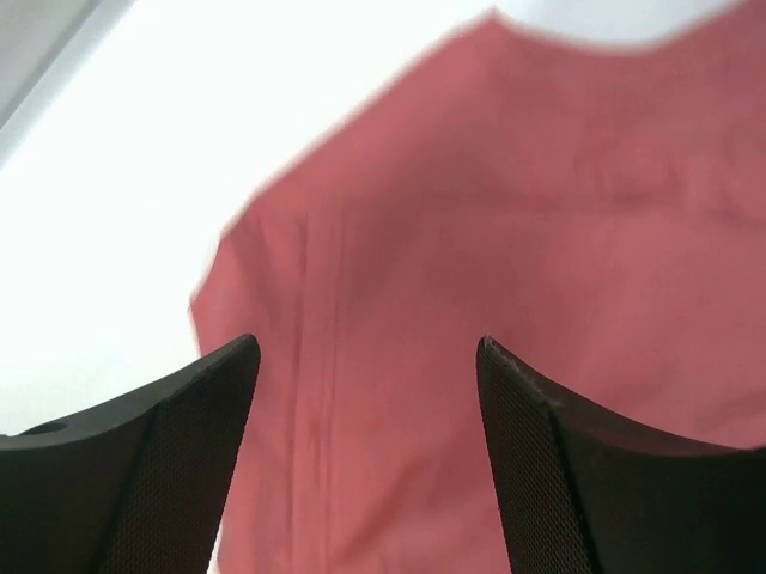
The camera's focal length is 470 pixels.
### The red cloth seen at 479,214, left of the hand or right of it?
right

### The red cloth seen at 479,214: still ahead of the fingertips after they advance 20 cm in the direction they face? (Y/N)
N

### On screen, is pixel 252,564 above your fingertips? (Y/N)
N

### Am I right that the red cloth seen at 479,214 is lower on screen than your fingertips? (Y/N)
N

